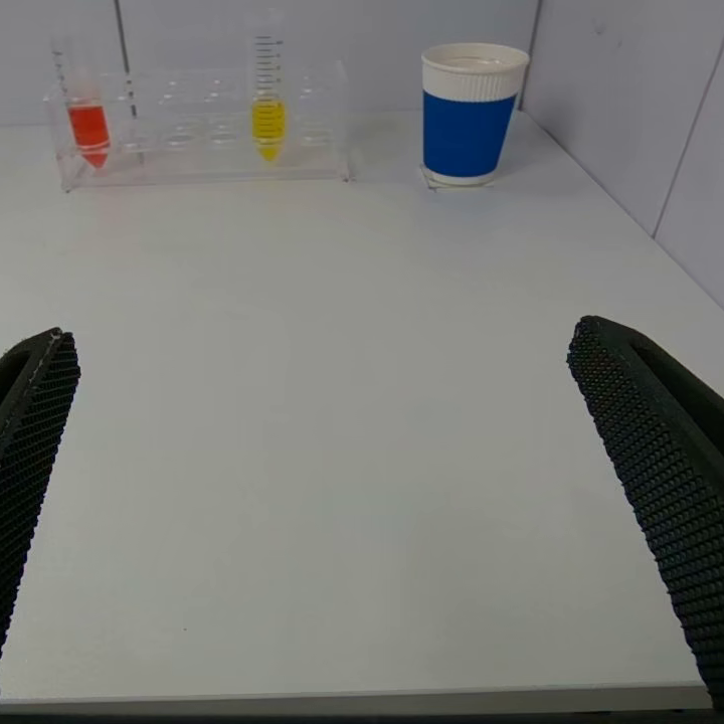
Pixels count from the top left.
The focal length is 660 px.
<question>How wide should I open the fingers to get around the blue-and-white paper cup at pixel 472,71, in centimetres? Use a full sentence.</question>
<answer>The blue-and-white paper cup at pixel 472,71 measures 6.2 centimetres across.</answer>
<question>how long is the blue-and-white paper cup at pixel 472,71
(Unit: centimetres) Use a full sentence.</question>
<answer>The overall length of the blue-and-white paper cup at pixel 472,71 works out to 10.7 centimetres.</answer>
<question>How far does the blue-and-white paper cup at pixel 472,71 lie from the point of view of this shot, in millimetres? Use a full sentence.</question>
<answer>The blue-and-white paper cup at pixel 472,71 is at a depth of 454 millimetres.</answer>
